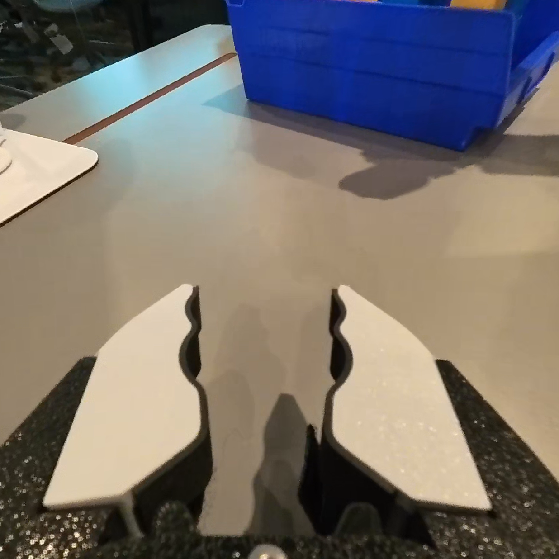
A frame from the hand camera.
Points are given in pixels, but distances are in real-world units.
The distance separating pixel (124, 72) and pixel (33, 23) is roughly 335.1 cm.
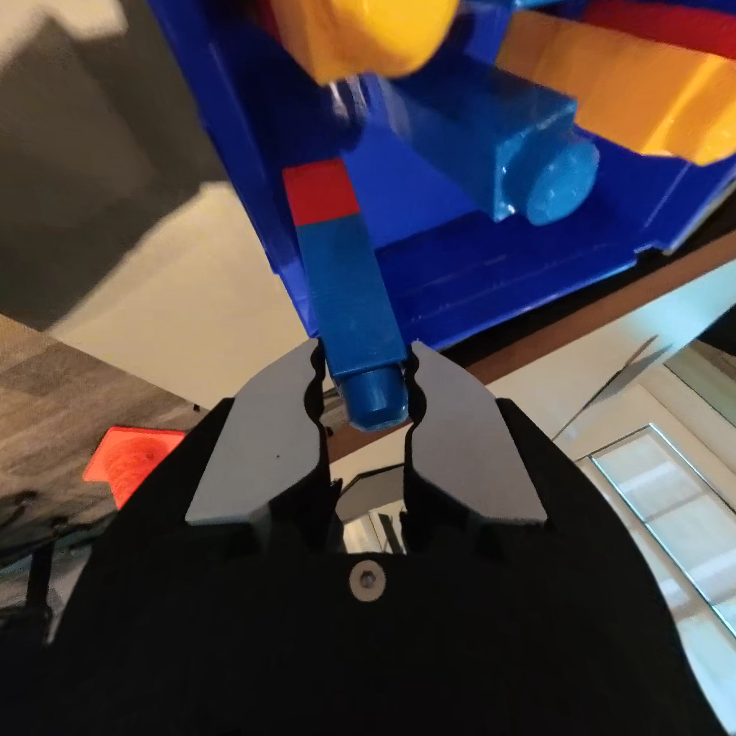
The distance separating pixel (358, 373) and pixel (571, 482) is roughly 7.3 cm.
